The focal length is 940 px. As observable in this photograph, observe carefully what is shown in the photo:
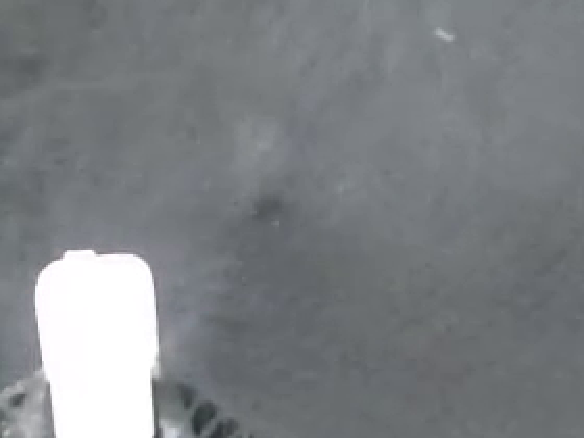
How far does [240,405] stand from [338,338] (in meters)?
0.020

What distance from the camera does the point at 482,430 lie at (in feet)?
0.539

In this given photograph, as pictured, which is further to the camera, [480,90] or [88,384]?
[480,90]

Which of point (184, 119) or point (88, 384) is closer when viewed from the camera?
point (88, 384)

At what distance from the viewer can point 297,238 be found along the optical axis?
0.154 m

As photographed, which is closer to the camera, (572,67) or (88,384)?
(88,384)

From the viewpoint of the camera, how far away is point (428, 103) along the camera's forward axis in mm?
155

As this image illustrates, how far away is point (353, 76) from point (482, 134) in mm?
23

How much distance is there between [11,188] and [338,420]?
66mm

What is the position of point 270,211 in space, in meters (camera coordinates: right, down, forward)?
(-0.004, -0.001, 0.153)

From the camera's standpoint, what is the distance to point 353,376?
0.159 m

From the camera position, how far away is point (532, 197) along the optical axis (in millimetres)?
160

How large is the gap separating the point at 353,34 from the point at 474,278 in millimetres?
44

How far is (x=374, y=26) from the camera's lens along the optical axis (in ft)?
0.498

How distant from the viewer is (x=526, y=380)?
6.48 inches

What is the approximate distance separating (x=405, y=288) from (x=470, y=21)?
0.141ft

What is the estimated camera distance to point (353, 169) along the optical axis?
0.154m

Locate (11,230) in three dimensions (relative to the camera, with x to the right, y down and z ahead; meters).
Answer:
(-0.044, 0.002, 0.146)

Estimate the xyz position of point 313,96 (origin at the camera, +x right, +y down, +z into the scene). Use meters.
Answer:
(0.003, -0.019, 0.152)

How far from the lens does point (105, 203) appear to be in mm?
148
